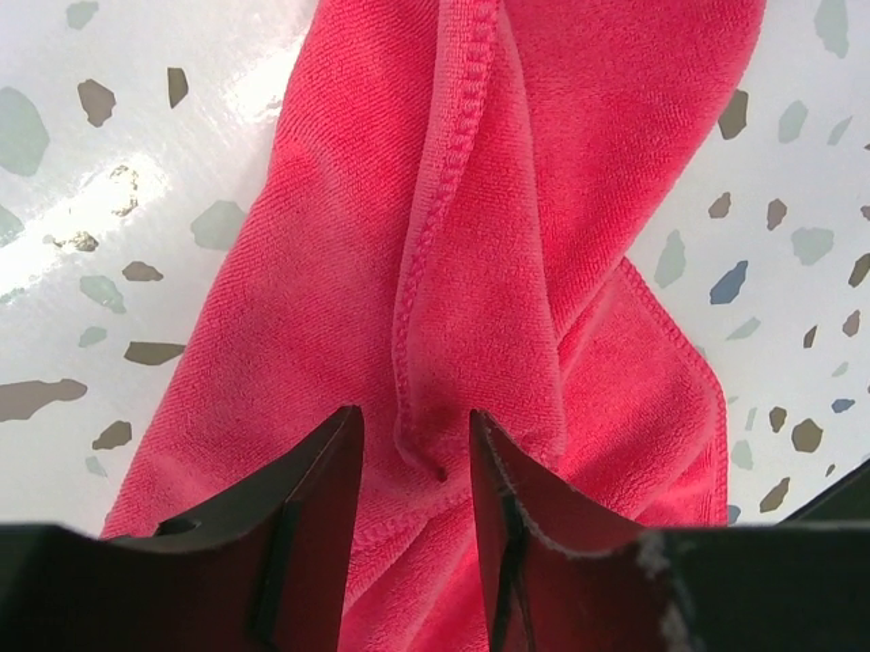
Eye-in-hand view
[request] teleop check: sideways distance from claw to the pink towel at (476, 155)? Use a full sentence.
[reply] The off-center distance of the pink towel from the gripper centerline is 0.7 inches right.
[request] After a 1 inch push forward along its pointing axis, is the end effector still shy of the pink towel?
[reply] Yep
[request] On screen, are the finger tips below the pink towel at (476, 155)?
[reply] Yep.
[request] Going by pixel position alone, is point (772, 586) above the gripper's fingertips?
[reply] Nope.
